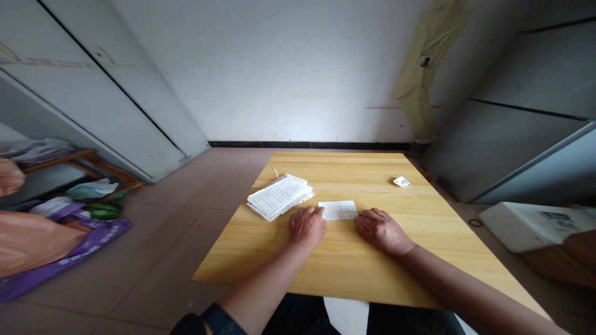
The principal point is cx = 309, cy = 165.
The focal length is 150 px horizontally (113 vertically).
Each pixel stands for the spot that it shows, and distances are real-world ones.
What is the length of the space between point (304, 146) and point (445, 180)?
1.346 m

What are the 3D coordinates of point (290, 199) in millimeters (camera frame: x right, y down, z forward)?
(-54, 129, 414)

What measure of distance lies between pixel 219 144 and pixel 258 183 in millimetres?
1852

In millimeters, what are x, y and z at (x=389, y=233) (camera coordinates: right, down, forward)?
(160, 182, 294)

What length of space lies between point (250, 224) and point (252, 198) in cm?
9.2

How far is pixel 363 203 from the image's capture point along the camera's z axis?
424 mm

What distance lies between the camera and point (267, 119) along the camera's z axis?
1569mm

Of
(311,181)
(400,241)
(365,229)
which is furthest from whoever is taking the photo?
(311,181)

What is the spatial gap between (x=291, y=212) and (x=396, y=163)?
483mm

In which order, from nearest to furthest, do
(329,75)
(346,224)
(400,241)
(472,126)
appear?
(400,241), (346,224), (472,126), (329,75)

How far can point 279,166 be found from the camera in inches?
24.16

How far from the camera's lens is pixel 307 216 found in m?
0.341

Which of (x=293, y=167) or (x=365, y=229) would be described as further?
(x=293, y=167)

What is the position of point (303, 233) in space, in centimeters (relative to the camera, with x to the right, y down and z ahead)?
(-1.3, 19.1, 31.0)

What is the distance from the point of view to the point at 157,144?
133.0cm

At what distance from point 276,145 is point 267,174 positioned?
135.7cm

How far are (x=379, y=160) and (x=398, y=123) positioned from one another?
1.142 meters

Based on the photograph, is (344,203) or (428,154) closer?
(344,203)

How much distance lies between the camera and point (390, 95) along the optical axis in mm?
1258

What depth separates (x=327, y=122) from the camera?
150.7 cm

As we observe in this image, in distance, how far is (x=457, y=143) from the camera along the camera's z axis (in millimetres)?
1031

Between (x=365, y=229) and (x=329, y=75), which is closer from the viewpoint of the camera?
(x=365, y=229)

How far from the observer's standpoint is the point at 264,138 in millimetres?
1733
